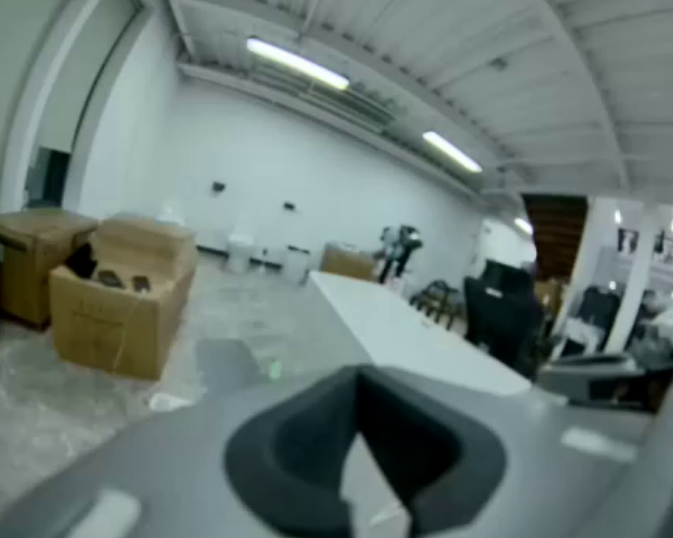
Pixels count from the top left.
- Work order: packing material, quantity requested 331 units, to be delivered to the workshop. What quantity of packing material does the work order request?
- 331 units
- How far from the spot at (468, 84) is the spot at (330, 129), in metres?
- Approximately 2.21 m.
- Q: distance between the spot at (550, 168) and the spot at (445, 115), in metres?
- Best guess: 2.13 m.
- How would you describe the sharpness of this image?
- Soft and somewhat blurry.
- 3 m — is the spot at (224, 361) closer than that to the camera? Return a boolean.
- true
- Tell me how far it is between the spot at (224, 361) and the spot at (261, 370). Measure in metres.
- Around 0.23 m.
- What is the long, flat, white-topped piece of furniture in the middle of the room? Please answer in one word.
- Table
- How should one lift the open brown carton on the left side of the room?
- Support it from beneath with both hands, keeping it upright so that its contents do not spill.
